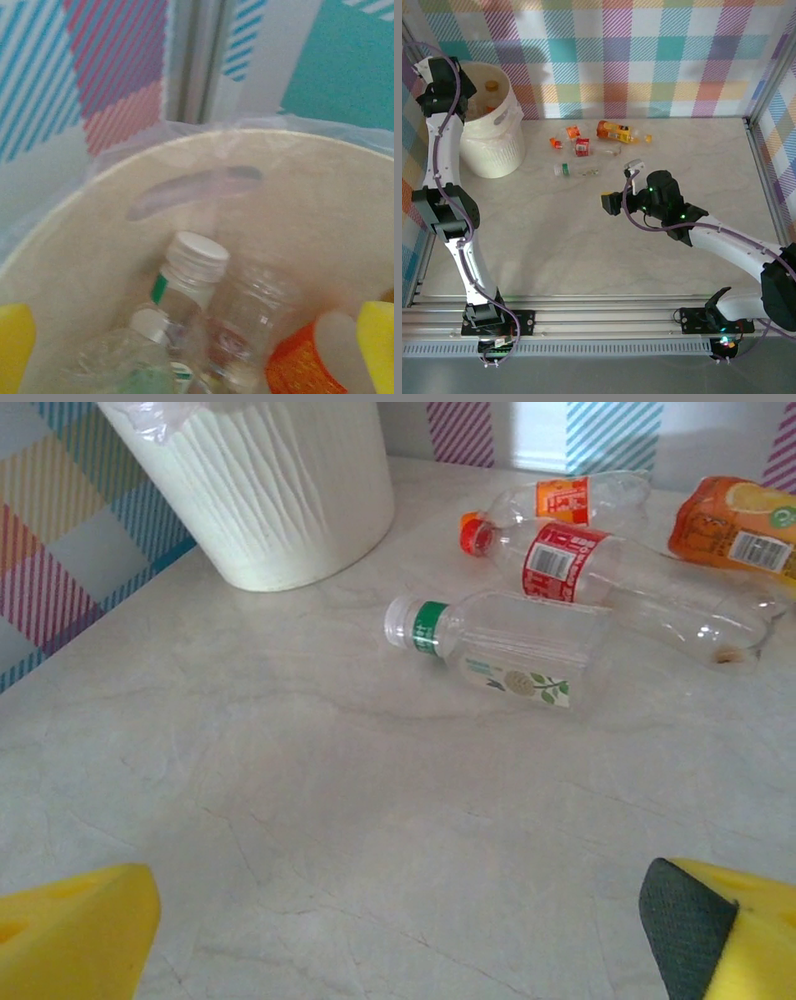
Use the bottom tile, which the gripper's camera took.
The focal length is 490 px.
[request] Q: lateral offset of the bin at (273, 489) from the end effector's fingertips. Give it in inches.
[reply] left: 4 inches
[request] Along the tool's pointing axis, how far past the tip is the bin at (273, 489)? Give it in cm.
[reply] 39 centimetres
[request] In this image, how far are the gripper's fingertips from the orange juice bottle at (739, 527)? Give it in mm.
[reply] 366 millimetres
